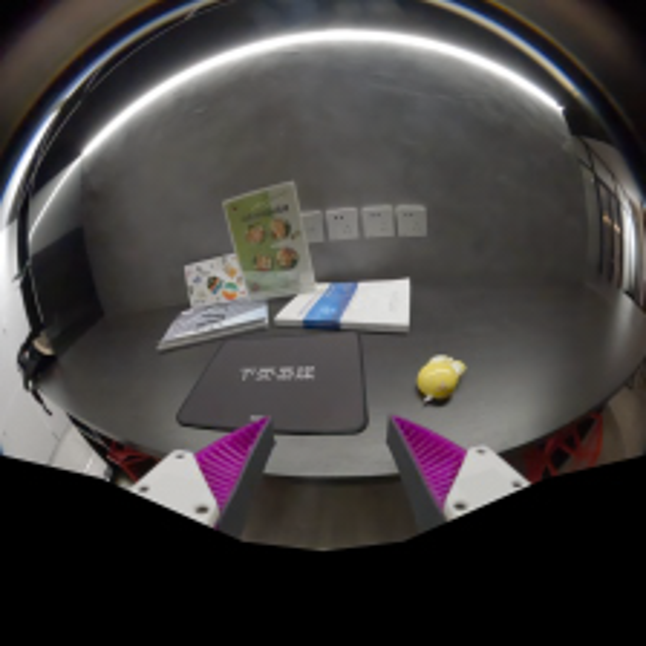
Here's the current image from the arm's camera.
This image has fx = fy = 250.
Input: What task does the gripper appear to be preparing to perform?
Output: Possibly moving an item on the table
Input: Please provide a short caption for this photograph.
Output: A gripper with purple-lined fingers faces a dark table holding a mat, printed materials and a small yellow object.
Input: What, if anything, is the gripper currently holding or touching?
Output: Nothing
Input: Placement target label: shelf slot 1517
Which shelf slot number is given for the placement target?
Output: 1517
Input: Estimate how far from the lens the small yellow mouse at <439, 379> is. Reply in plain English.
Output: The small yellow mouse at <439, 379> has a depth from the camera of 31.5 centimeters.
